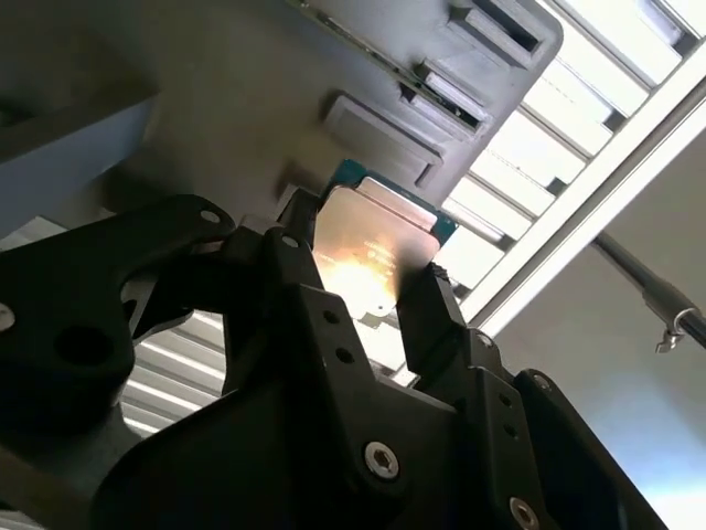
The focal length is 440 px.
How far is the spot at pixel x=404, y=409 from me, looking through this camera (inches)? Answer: 3.2 in
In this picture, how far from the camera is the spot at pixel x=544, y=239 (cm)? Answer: 24.9 cm
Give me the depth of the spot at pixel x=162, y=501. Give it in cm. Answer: 5.3 cm
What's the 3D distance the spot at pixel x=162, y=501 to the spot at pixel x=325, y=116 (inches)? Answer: 7.1 in
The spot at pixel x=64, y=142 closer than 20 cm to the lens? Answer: yep
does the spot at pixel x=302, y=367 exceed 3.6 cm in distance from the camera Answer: yep
